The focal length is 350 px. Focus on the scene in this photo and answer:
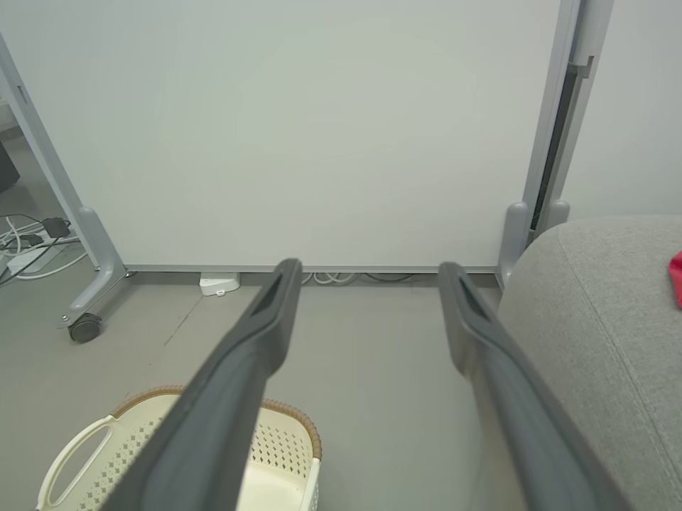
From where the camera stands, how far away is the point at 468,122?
0.592 meters

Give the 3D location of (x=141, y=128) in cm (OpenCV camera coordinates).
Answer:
(-38.6, -24.6, 69.6)

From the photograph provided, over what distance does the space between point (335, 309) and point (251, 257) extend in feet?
0.767

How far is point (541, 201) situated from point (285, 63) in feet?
1.812

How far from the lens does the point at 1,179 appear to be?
167.6 cm

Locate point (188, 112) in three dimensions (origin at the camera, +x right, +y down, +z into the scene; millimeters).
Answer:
(-282, -266, 662)

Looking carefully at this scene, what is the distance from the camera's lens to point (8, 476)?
1.872 feet

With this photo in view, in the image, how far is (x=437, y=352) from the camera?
68.4cm

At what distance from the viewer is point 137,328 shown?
83.4cm

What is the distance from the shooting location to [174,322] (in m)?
0.837

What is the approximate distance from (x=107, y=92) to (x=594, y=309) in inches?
32.87

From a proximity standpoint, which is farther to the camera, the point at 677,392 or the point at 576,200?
the point at 576,200

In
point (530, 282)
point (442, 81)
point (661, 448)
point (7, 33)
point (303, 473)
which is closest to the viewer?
point (661, 448)

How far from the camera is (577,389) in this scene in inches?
10.66

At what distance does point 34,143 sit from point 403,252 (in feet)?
2.629

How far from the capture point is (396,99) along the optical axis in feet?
1.939

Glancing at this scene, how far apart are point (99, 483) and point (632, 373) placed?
0.599 metres

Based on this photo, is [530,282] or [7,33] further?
[7,33]

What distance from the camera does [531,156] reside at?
60.8cm

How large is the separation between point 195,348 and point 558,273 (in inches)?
27.60

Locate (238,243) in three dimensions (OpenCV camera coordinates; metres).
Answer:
(-0.235, -0.029, 0.823)

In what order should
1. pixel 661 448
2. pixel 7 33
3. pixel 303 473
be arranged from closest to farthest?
pixel 661 448, pixel 303 473, pixel 7 33

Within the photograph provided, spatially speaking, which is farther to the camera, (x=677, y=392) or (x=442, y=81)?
(x=442, y=81)
